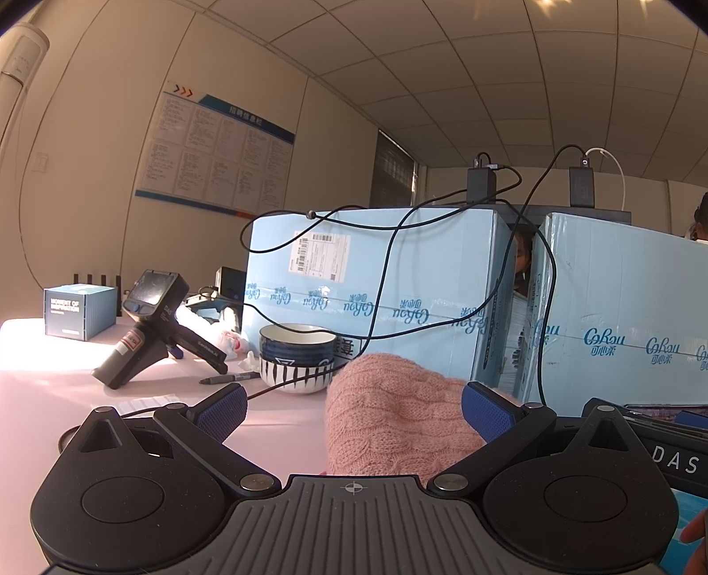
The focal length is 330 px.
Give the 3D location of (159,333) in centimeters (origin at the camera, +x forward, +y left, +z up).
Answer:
(39.2, 26.5, -5.9)

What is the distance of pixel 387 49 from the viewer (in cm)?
200.5

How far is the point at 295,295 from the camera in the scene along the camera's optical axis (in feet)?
1.853

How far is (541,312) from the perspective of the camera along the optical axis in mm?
328

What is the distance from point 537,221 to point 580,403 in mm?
233

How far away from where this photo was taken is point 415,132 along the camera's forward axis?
11.077ft

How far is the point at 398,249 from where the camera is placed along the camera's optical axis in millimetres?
445

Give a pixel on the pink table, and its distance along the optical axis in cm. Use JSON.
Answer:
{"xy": [283, 425], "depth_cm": 33.6}

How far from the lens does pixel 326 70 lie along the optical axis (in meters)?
2.364

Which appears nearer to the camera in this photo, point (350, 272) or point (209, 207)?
point (350, 272)

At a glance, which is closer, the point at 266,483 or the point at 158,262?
the point at 266,483

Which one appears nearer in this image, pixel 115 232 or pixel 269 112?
pixel 115 232

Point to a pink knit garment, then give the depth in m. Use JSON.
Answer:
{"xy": [393, 420], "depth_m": 0.221}

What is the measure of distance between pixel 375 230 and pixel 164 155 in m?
1.788

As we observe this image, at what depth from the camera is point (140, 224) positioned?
157.6 centimetres

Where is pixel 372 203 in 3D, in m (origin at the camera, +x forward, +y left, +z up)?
(3.492, -0.195, 0.910)

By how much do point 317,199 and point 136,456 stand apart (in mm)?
2841

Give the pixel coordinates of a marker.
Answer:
[230, 378]

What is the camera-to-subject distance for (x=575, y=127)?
7.755ft

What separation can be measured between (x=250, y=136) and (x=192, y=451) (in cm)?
243.8
